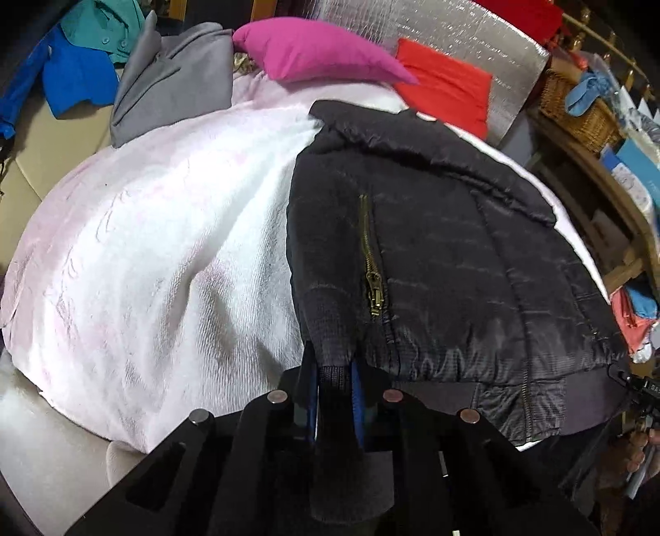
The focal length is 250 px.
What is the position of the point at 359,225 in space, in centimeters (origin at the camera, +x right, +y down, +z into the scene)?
(2.8, -5.2, 22.3)

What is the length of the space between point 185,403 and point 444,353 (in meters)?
0.189

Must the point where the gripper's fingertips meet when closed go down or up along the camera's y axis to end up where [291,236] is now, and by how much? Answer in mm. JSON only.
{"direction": "up", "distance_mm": 70}

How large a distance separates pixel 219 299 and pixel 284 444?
13.2cm

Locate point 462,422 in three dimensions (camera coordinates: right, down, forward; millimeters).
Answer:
(42, 44, 63)

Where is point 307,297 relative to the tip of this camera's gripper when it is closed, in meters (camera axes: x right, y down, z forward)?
(-0.011, -0.027, 0.013)

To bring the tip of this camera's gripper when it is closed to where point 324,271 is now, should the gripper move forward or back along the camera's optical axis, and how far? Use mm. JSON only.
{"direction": "forward", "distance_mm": 27}

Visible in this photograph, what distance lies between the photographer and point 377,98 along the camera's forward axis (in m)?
0.529

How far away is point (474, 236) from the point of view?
0.832 ft

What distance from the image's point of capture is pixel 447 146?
0.312 metres

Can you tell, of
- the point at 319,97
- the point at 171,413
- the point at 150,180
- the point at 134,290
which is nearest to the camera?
the point at 171,413

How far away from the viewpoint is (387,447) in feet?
0.219

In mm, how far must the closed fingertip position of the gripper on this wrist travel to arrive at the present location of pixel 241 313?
76

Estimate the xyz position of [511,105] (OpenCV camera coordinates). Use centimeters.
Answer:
(84.0, -81.5, 71.2)

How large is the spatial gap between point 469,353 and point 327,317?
0.411 feet

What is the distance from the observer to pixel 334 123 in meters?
0.299

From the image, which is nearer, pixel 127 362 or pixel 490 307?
pixel 127 362

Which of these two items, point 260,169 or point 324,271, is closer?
point 324,271

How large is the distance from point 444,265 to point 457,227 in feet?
0.226

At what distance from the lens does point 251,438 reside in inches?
2.39

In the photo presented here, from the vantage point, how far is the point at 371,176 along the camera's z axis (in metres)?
0.275

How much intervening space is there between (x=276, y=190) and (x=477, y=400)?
265 mm

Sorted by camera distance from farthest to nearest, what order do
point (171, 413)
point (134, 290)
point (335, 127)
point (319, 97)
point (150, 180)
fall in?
point (319, 97)
point (335, 127)
point (150, 180)
point (134, 290)
point (171, 413)

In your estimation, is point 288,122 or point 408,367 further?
point 288,122

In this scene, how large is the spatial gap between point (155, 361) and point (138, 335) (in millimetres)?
30

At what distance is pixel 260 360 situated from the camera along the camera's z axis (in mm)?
160

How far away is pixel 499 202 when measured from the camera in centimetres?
30.3
